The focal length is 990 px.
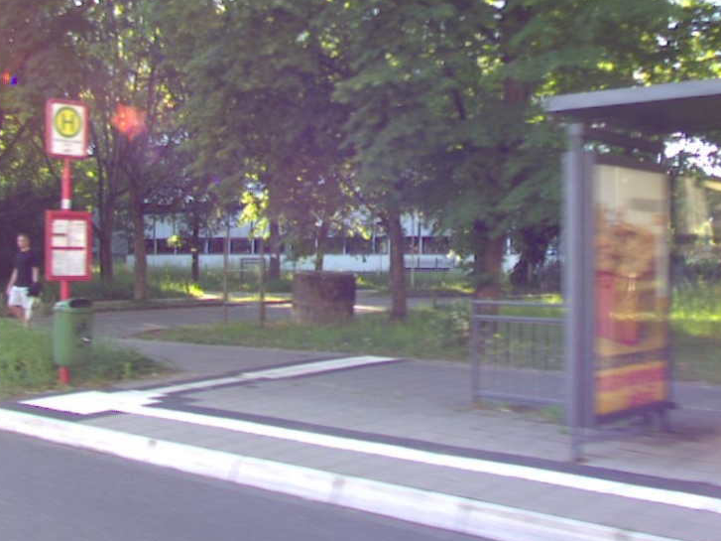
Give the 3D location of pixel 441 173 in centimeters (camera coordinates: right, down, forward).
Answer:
(129, -150, 1565)

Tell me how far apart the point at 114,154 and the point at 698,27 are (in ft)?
83.7

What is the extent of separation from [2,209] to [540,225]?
29.0 meters

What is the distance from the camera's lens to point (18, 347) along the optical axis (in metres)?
11.5

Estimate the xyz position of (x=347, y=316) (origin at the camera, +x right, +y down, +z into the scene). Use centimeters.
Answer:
(-24, 82, 1845)

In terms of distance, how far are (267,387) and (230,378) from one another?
0.98 meters

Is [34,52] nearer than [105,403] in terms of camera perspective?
No

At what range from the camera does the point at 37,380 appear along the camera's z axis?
10.9 m

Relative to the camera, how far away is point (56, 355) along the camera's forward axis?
11776 mm

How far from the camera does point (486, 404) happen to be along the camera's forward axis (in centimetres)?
928

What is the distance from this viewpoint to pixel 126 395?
10.5 m

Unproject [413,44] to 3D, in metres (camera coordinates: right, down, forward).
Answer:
(0.66, -2.77, 12.35)

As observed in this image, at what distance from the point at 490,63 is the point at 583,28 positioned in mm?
2534

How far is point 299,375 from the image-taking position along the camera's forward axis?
1185cm

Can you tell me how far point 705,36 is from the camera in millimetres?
13951

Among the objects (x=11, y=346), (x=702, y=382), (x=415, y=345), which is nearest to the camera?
(x=702, y=382)

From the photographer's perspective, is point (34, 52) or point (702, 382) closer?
point (702, 382)

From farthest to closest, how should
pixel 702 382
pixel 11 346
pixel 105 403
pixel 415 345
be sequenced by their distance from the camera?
pixel 415 345
pixel 11 346
pixel 702 382
pixel 105 403

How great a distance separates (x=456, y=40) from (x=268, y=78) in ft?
9.66

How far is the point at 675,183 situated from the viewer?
768 centimetres

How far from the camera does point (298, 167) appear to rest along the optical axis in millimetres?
17526

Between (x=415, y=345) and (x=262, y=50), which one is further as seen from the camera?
(x=415, y=345)

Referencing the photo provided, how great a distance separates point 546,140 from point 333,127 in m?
4.07
